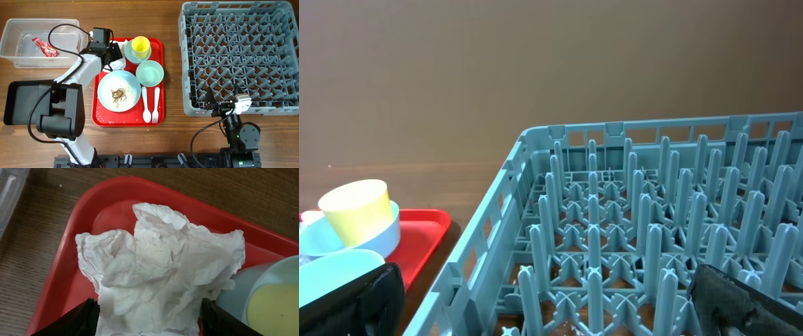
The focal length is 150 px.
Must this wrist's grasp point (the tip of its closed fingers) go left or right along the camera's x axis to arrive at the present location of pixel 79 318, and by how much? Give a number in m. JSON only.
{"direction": "left", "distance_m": 0.032}

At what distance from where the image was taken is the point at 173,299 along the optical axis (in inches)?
4.35

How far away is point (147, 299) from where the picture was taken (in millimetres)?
108

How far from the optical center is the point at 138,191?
5.11 inches

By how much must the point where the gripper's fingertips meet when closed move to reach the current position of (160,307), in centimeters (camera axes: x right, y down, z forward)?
(0.9, 0.6, 1.3)

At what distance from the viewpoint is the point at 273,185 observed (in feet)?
0.572

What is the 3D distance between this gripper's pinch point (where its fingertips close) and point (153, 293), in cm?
1.5

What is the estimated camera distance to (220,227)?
0.485 ft

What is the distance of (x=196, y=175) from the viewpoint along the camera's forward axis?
0.155 meters

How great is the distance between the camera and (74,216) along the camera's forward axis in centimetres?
11.3

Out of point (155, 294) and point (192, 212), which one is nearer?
point (155, 294)

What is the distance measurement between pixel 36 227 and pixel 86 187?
54 mm

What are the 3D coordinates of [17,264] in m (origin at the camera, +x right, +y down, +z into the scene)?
(-0.106, 0.010, 0.120)

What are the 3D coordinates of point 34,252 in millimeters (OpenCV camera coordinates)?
(-94, 0, 123)

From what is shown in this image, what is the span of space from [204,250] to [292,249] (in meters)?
0.111

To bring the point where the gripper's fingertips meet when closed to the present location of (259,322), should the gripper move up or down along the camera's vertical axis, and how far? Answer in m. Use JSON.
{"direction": "down", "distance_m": 0.027}

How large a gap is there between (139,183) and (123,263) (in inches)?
2.65

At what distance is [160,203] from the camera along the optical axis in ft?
0.447

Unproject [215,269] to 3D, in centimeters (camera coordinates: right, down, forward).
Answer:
(4.8, 1.3, 11.1)

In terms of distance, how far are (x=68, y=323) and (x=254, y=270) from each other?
12.7 centimetres

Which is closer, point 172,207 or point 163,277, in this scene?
point 163,277

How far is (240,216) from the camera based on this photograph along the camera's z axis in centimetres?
16.2

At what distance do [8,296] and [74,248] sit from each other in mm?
64

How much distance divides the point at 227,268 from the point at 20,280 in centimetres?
16.4
